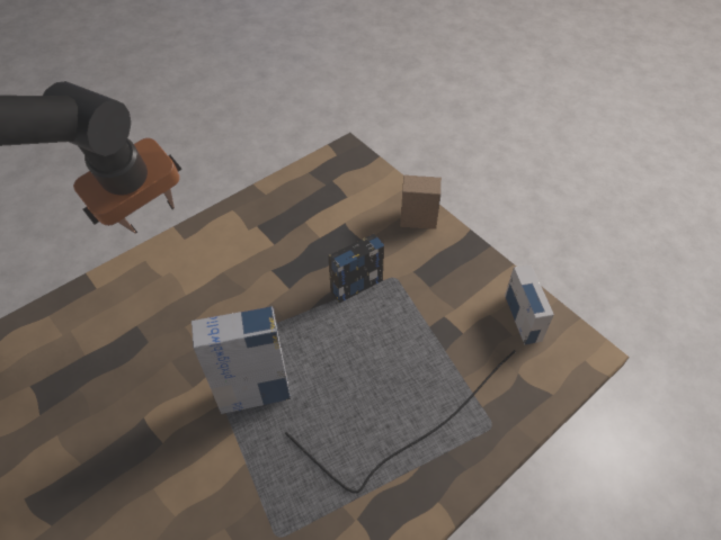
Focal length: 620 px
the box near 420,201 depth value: 100 centimetres
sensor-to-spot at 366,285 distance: 97 centimetres
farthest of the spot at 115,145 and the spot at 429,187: the spot at 429,187
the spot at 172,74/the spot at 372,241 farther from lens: the spot at 172,74
